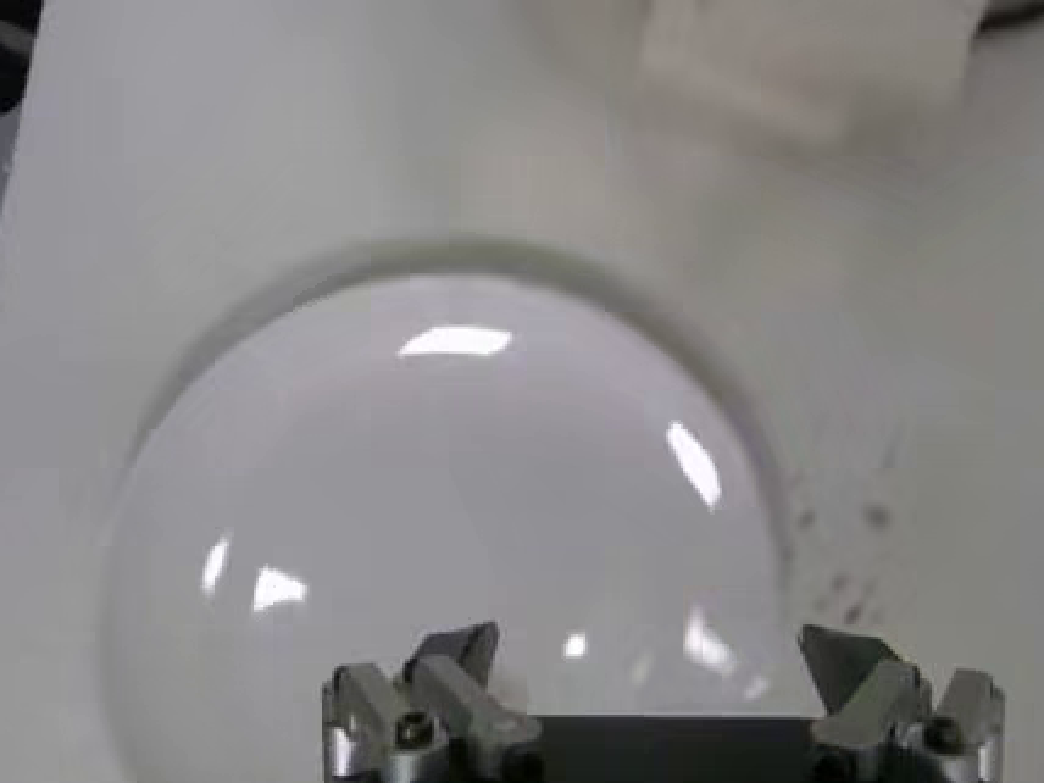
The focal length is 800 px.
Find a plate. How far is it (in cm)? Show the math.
Location: (389, 489)
Edge pixels: (106, 661), (747, 442)
Size in the image = sqrt((747 - 106)^2 + (661 - 442)^2) = 677 px
Real size: about 31.1 cm
Distance = focal length * real size / size in the image = 800 * 31.1 / 677 = 36.8 cm
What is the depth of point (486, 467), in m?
0.392
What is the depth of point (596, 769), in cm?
14.8
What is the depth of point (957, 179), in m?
0.437
